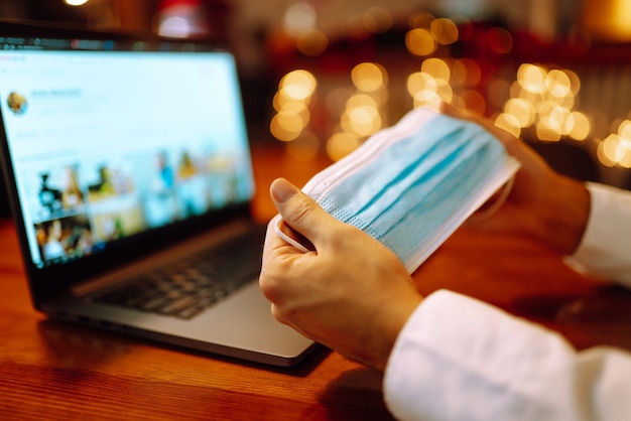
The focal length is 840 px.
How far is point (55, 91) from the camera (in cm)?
75.4
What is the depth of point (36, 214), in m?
0.723
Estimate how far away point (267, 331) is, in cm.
67.5
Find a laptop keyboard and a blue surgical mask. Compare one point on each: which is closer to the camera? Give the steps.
Laptop keyboard: at (191, 280), depth ≈ 79.5 cm
Blue surgical mask: at (415, 182), depth ≈ 67.6 cm
Comparison: 67.6 < 79.5
Closer to the camera: blue surgical mask
